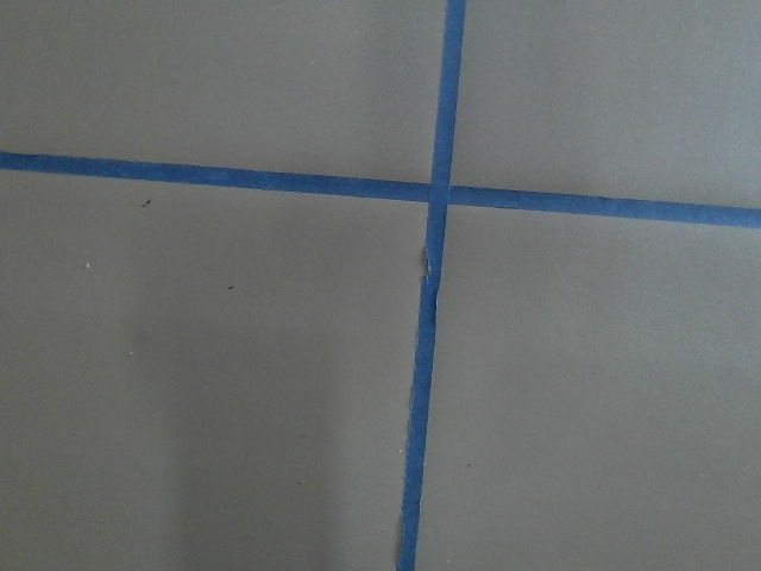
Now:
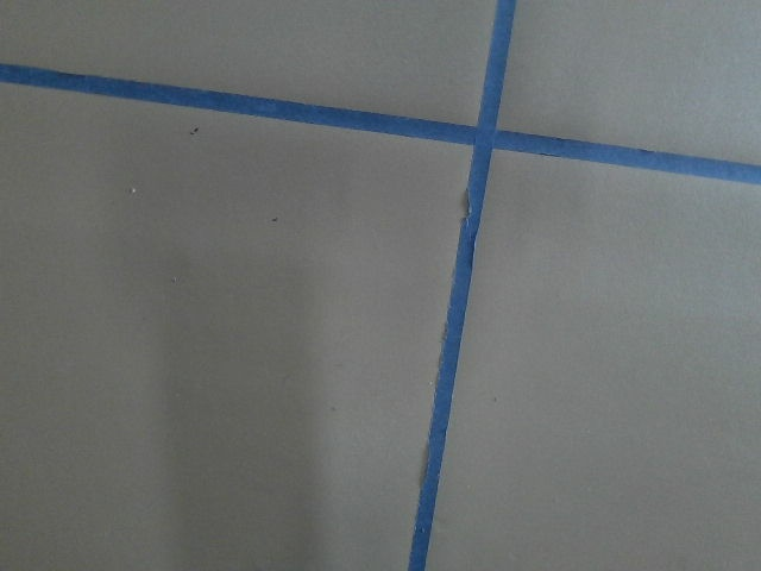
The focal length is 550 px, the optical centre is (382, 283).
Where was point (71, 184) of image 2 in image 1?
[26, 263]
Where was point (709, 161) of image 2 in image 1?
[672, 204]
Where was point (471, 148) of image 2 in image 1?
[426, 205]
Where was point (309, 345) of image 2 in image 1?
[272, 416]
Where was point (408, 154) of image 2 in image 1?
[362, 214]
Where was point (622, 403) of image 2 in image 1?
[605, 462]
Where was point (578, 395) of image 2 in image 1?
[557, 456]
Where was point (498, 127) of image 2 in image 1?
[452, 183]
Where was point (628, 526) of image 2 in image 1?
out of view
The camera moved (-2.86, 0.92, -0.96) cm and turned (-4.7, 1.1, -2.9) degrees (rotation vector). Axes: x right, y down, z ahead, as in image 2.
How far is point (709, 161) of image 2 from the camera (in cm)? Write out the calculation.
Same point in image 1: (672, 204)
Lens distortion: small
Corrected for the turn = (672, 204) rotated by (4.7, -1.1, 2.9) degrees = (667, 173)
Disparity in x = 667 - 709 = -42 px
Pixels from centre = 667 - 382 = 285 px
Depth = (focal length * move right - pixels from centre * move ahead) / disparity = (550 * (-2.86) - 285 * (-0.96)) / (-42) = (-1573 - (-273.6)) / (-42) = -1299.4 / (-42) = 30.9 cm
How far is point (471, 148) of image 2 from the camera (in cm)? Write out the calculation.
Same point in image 1: (426, 205)
Lens distortion: small
Corrected for the turn = (426, 205) rotated by (4.7, -1.1, 2.9) degrees = (421, 161)
Disparity in x = 421 - 471 = -50 px
Pixels from centre = 421 - 382 = 39 px
Depth = (focal length * move right - pixels from centre * move ahead) / disparity = (550 * (-2.86) - 39 * (-0.96)) / (-50) = (-1573 - (-37.44)) / (-50) = -1535.56 / (-50) = 30.7 cm
